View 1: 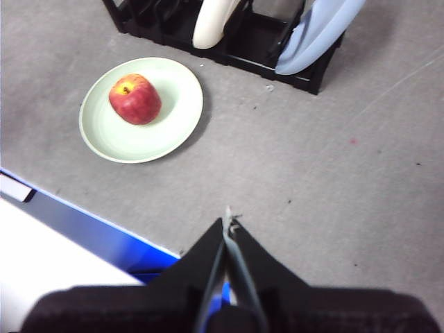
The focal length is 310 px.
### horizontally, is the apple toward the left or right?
left

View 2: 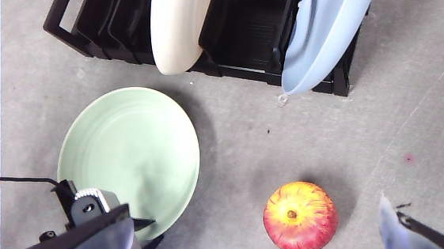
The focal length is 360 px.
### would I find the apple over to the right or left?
right

